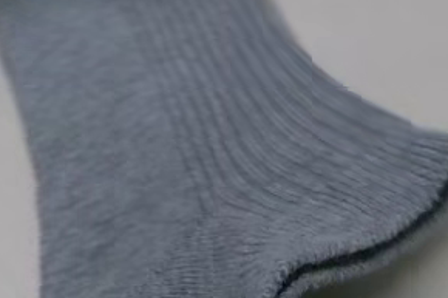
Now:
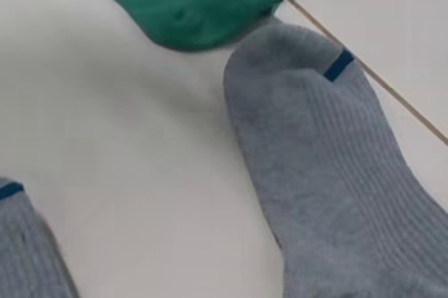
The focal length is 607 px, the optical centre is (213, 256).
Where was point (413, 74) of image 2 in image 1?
out of view
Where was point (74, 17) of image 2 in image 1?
out of view
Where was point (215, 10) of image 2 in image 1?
out of view
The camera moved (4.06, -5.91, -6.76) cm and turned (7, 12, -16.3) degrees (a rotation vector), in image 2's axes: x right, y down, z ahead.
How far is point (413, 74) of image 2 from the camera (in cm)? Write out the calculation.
Same point in image 1: out of view, so can't triangulate
Depth ≈ 33.6 cm
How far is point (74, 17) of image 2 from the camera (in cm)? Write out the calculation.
Same point in image 1: out of view, so can't triangulate
Depth ≈ 36.2 cm
